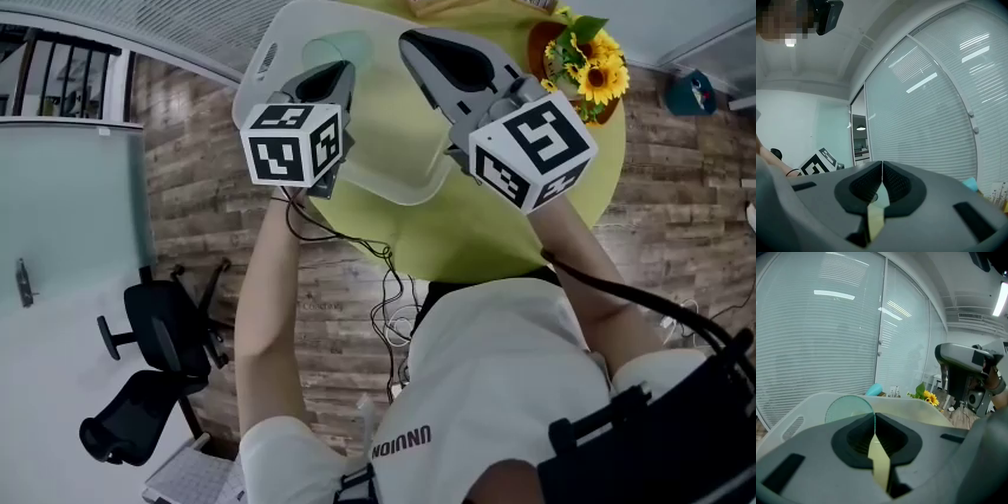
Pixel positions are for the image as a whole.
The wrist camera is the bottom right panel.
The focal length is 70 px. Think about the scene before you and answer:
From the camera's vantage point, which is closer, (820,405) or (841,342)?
(820,405)

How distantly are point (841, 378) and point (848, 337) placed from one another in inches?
11.09

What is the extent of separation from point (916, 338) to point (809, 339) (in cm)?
111.8

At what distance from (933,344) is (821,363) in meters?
1.87

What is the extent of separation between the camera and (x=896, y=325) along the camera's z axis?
24.65 inches

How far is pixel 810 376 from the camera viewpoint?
33.5cm

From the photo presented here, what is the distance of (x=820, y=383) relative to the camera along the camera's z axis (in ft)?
1.26

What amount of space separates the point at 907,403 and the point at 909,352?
799mm

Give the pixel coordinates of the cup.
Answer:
(847, 407)

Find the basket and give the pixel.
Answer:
(790,419)

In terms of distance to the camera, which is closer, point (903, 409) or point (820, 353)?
point (903, 409)

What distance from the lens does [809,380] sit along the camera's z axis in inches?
13.14

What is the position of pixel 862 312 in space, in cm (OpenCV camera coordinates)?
(-12.6, -46.8, 41.1)

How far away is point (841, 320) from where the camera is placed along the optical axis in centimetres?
34.8

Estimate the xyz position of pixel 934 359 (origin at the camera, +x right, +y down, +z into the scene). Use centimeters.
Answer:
(127.5, -44.7, 158.2)

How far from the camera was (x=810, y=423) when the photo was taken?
0.431ft

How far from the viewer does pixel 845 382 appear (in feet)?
1.63

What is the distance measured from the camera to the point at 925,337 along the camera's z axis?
1.06m

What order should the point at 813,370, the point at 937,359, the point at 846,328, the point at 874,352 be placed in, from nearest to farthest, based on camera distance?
the point at 937,359 → the point at 813,370 → the point at 846,328 → the point at 874,352
